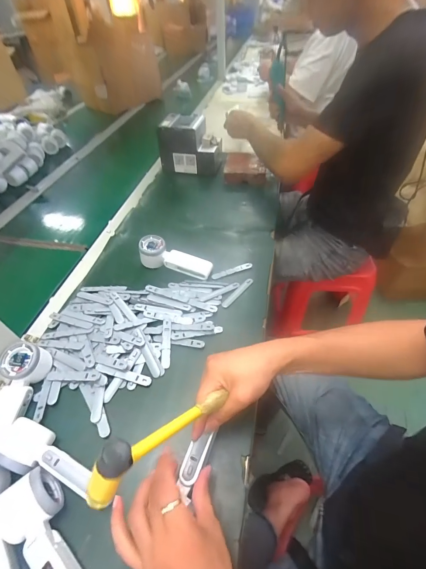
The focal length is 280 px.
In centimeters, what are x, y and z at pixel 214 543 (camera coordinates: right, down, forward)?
(0.2, 25.9, 28.1)

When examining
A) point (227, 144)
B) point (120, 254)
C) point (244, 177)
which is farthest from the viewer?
point (227, 144)

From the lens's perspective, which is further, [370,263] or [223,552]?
[370,263]

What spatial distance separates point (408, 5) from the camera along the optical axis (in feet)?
2.873

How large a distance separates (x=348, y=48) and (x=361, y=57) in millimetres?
800

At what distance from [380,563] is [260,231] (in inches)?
23.67

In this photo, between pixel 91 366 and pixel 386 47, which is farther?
pixel 386 47

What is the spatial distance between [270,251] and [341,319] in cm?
98.3

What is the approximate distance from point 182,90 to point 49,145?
90.3cm

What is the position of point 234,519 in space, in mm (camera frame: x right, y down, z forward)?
(26, 286, 342)

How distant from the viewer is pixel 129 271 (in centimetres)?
70.2

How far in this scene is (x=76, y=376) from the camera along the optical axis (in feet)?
1.493

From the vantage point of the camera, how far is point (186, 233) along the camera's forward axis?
28.47 inches

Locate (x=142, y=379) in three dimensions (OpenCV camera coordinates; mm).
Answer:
(-115, 154, 458)

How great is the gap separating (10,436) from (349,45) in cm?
161.3

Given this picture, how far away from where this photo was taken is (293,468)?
82.7 centimetres

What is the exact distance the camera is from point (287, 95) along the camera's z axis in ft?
2.876

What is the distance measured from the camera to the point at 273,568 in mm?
475

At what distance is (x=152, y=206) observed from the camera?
33.44 inches

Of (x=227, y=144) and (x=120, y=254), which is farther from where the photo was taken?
(x=227, y=144)

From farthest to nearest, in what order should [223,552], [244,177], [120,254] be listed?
[244,177] > [120,254] > [223,552]

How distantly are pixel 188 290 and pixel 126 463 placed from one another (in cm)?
37.9

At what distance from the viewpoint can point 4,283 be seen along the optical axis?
0.813m
